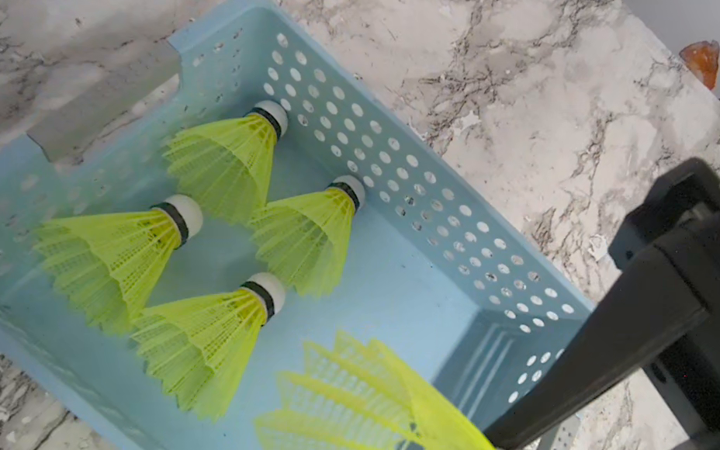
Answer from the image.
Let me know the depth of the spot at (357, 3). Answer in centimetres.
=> 45.3 centimetres
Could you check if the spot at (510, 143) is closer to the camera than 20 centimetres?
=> No
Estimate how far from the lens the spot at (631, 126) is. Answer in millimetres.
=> 505 millimetres
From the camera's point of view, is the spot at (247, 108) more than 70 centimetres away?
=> No
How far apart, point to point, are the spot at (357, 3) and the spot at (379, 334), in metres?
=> 0.266 metres
